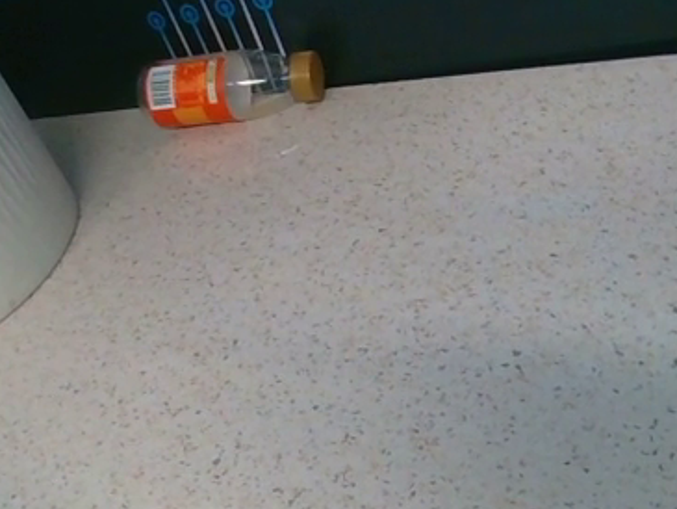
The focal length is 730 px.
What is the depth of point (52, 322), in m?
0.55
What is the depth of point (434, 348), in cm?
39.7
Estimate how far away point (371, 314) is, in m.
0.43
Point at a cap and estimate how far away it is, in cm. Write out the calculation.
Position in the image: (306, 73)
Opposite edges: (306, 52), (306, 103)
Size in pixels = 103 - 52 = 51 px
Physical size ≈ 3.9 cm
Depth = focal length * physical size / size in pixels = 730 * 3.9 / 51 = 55.8 cm
